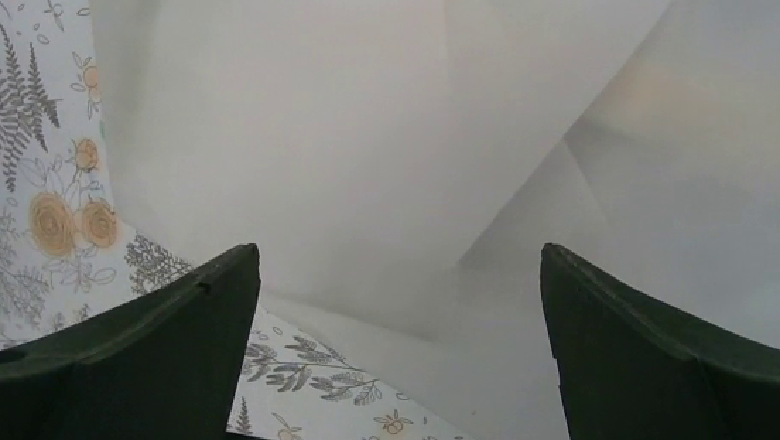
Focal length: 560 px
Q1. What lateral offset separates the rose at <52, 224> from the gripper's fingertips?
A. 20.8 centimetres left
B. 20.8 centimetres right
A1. A

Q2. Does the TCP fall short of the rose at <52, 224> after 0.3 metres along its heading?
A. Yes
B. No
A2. B

